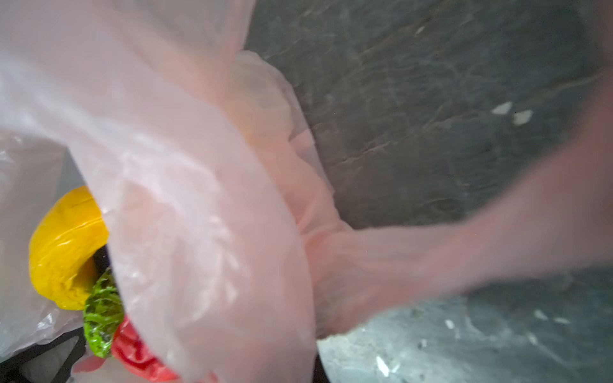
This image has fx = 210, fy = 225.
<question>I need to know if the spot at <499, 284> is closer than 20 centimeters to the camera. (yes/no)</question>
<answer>yes</answer>
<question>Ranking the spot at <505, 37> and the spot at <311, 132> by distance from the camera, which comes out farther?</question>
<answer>The spot at <311, 132>, by depth.</answer>
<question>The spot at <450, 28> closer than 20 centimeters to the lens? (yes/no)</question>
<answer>yes</answer>
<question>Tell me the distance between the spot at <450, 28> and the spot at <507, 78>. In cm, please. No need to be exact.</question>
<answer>It comes to 3 centimeters.</answer>
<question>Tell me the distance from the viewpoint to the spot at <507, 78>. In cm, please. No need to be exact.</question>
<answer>Around 9 centimeters.</answer>
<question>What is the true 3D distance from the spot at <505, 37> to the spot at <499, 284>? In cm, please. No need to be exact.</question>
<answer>Roughly 10 centimeters.</answer>
